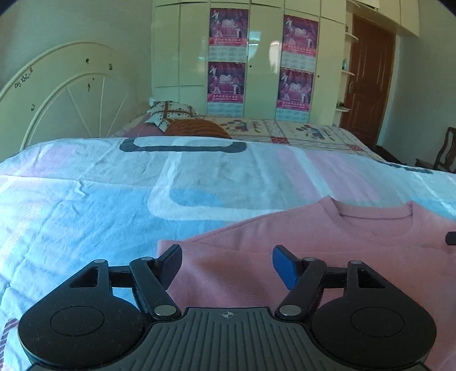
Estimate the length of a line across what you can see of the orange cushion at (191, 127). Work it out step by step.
Physical size ≈ 33.4 cm
Edges: (167, 126), (223, 129)
Size in pixels = √((223 - 167)² + (129 - 126)²) = 56 px
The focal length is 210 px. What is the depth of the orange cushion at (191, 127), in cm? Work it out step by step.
Distance = focal length · physical size / size in pixels = 210 · 33.4 / 56 = 125.2 cm
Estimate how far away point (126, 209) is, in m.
0.234
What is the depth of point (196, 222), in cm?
22.7
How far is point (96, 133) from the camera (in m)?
1.070
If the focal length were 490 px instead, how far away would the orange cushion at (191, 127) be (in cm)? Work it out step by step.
Distance = focal length · physical size / size in pixels = 490 · 33.4 / 56 = 292.2 cm
